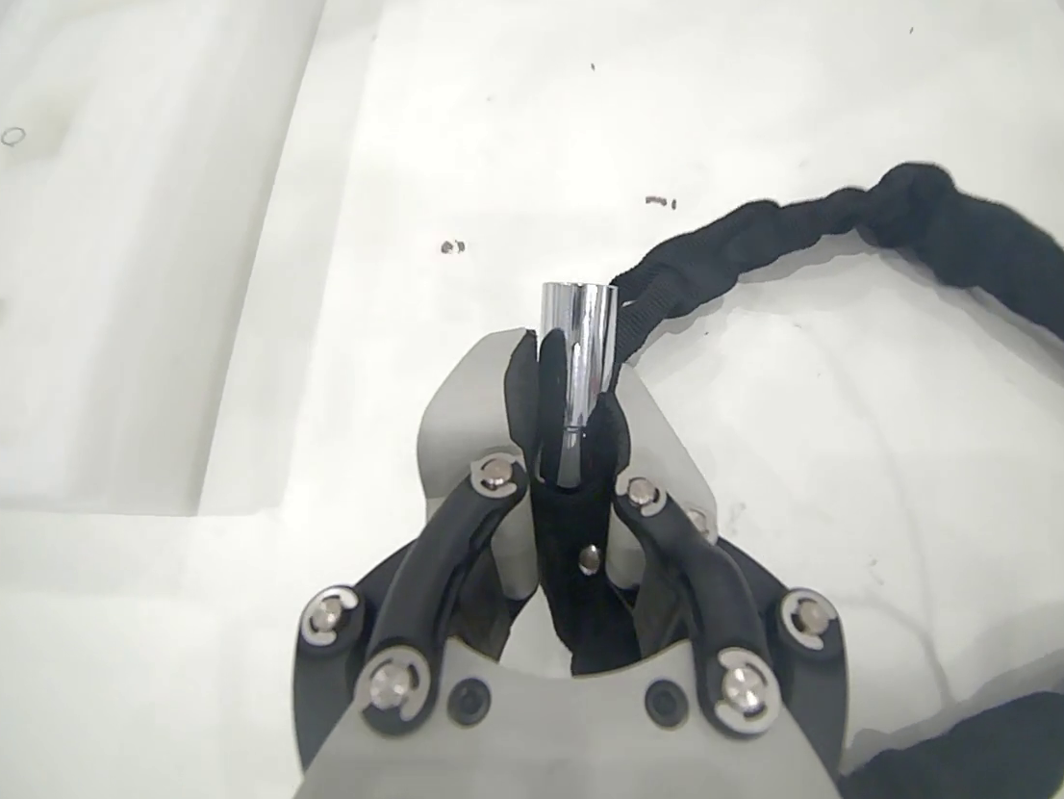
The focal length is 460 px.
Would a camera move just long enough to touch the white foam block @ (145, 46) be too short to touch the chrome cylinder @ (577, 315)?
no
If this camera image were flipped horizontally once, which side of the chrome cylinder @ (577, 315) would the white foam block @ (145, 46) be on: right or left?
right
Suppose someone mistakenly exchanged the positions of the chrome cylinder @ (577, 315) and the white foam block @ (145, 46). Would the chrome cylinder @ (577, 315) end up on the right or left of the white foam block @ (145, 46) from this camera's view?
left
